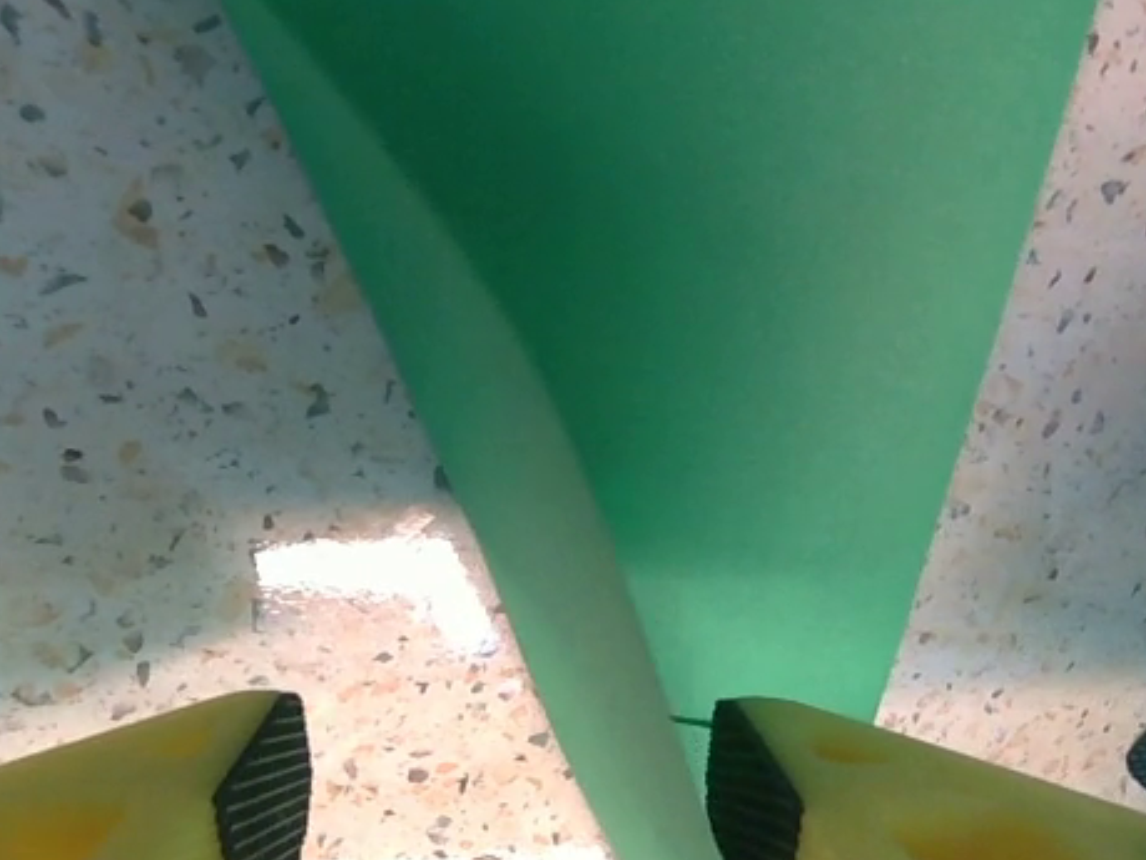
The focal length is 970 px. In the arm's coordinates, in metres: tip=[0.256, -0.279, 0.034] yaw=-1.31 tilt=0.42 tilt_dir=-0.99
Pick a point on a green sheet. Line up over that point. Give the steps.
Green sheet: at (671, 108)
Going straight down, the gripper lands at: (430, 609)
Offset right in the picture ≈ 0.027 m
Offset up in the picture ≈ 0.056 m
Picture right, in the arm's axes = (cos(yaw), sin(yaw)) = (cos(-1.31), sin(-1.31)) = (0.258, -0.966)
Picture up, in the arm's axes = (-sin(yaw), cos(yaw)) = (0.966, 0.258)
Move = offset right * picture right + offset up * picture up = 0.027 * (0.258, -0.966) + 0.056 * (0.966, 0.258) = (0.061, -0.012) m
Target = tip + move = (0.256, -0.279) + (0.061, -0.012) = (0.317, -0.291) m
Distance to move = sqrt(0.061^2 + (-0.012)^2) = 0.062 m
Already lined up (within 0.02 m)? 0.062 >= 0.02, so no
